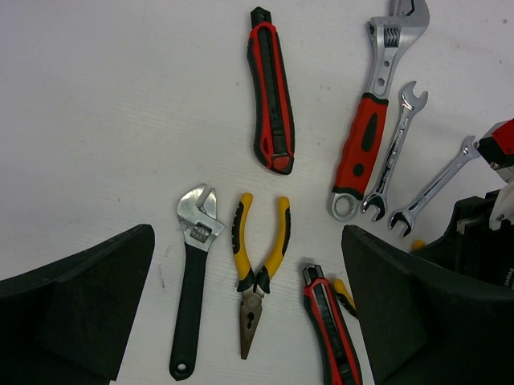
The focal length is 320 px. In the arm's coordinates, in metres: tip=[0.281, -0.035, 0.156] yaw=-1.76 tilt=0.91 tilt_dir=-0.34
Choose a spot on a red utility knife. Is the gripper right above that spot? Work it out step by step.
Red utility knife: at (274, 140)
Going straight down, the gripper lands at: (223, 215)
Offset right in the image ≈ 0.046 m
Offset up in the image ≈ 0.071 m
Image right, in the arm's axes = (cos(yaw), sin(yaw)) = (cos(-1.76), sin(-1.76)) = (-0.188, -0.982)
Image up, in the arm's axes = (-sin(yaw), cos(yaw)) = (0.982, -0.188)
Move = offset right × image right + offset up × image up = 0.046 × (-0.188, -0.982) + 0.071 × (0.982, -0.188) = (0.061, -0.059) m
Goal = tip + move = (0.281, -0.035) + (0.061, -0.059) = (0.342, -0.094) m
Length of the move = √(0.061² + (-0.059)²) = 0.085 m
Lined up (within 0.02 m)? 0.085 ≥ 0.02, so no
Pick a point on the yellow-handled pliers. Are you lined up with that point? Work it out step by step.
Yellow-handled pliers: at (252, 285)
Going straight down, the gripper lands at: (223, 215)
Offset right in the image ≈ 0.027 m
Offset up in the image ≈ -0.067 m
Image right, in the arm's axes = (cos(yaw), sin(yaw)) = (cos(-1.76), sin(-1.76)) = (-0.188, -0.982)
Image up, in the arm's axes = (-sin(yaw), cos(yaw)) = (0.982, -0.188)
Move = offset right × image right + offset up × image up = 0.027 × (-0.188, -0.982) + (-0.067) × (0.982, -0.188) = (-0.071, -0.014) m
Goal = tip + move = (0.281, -0.035) + (-0.071, -0.014) = (0.210, -0.049) m
Length of the move = √((-0.071)² + (-0.014)²) = 0.072 m
Lined up (within 0.02 m)? 0.072 ≥ 0.02, so no
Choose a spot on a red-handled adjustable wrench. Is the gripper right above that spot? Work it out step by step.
Red-handled adjustable wrench: at (393, 34)
Going straight down, the gripper lands at: (223, 215)
Offset right in the image ≈ 0.174 m
Offset up in the image ≈ 0.185 m
Image right, in the arm's axes = (cos(yaw), sin(yaw)) = (cos(-1.76), sin(-1.76)) = (-0.188, -0.982)
Image up, in the arm's axes = (-sin(yaw), cos(yaw)) = (0.982, -0.188)
Move = offset right × image right + offset up × image up = 0.174 × (-0.188, -0.982) + 0.185 × (0.982, -0.188) = (0.149, -0.206) m
Goal = tip + move = (0.281, -0.035) + (0.149, -0.206) = (0.430, -0.241) m
Length of the move = √(0.149² + (-0.206)²) = 0.254 m
Lined up (within 0.02 m)? 0.254 ≥ 0.02, so no
